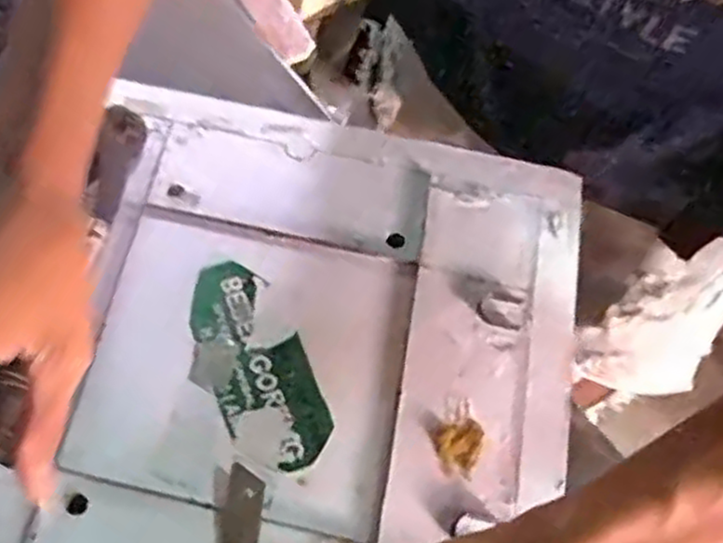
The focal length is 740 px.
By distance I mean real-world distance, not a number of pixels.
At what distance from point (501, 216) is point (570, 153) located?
6.2 cm

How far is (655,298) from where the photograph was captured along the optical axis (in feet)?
1.78

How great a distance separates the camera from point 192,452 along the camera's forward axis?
356 mm

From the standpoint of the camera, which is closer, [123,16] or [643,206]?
[123,16]

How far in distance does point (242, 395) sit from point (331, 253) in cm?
10.0

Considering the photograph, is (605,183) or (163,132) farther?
(605,183)

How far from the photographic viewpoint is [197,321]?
391mm

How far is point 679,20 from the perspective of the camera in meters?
0.31

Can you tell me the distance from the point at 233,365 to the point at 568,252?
0.21 m

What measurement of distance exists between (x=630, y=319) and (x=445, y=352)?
0.20 metres

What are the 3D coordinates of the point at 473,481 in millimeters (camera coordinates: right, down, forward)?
(54, 106, 382)

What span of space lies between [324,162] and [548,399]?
0.610 ft

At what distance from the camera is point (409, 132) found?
2.010ft

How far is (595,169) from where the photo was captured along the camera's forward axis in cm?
49.2

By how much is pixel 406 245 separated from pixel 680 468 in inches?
7.58

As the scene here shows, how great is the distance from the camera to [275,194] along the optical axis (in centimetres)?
44.3

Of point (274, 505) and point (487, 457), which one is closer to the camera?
point (274, 505)

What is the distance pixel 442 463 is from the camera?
1.245ft

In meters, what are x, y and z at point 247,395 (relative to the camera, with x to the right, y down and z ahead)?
(-0.060, 0.065, 0.377)

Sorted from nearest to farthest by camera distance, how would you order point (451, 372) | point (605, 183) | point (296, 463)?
1. point (296, 463)
2. point (451, 372)
3. point (605, 183)

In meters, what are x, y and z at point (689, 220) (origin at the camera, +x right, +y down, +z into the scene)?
(0.185, -0.026, 0.488)

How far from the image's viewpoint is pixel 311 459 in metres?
0.37

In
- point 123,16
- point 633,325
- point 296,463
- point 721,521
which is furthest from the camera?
point 633,325
